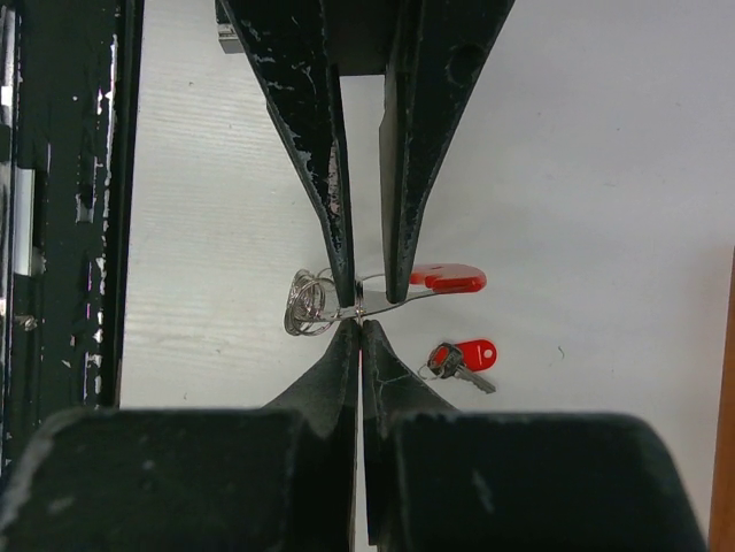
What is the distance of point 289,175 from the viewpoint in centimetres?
29.9

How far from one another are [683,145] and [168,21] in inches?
14.15

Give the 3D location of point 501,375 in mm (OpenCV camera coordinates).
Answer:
(95, 70, 318)

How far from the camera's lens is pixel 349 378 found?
9.4 cm

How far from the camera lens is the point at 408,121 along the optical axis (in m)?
0.105

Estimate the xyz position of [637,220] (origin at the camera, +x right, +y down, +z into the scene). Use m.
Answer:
(0.191, -0.040, 0.314)

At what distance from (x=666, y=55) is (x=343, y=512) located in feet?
1.210

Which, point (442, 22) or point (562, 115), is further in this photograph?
point (562, 115)

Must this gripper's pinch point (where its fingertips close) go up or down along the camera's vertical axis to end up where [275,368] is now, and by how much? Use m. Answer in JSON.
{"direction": "down", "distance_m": 0.046}

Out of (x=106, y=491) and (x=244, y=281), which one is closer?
(x=106, y=491)

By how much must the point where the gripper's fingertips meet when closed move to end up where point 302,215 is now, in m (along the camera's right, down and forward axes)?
(-0.042, -0.058, 0.152)

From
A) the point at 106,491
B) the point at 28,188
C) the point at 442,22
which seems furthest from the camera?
the point at 28,188

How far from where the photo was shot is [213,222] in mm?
299

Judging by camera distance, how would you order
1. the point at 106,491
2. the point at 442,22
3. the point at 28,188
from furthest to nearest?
the point at 28,188 > the point at 442,22 > the point at 106,491

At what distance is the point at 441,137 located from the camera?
10.8 cm

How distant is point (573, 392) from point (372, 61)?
0.918ft

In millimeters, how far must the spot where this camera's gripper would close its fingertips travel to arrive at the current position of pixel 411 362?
173

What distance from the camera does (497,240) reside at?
1.016 feet

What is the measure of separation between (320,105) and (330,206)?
0.027 metres

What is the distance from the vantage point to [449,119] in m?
0.105

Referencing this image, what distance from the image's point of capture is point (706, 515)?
335mm

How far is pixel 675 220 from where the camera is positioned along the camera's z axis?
315 millimetres

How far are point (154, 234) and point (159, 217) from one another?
0.037ft

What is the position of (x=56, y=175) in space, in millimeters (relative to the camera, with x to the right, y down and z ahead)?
(-203, -67, 290)

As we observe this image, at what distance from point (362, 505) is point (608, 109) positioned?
321 millimetres

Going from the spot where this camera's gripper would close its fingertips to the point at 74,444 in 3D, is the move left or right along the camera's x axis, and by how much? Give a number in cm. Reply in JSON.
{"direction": "left", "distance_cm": 1.9}
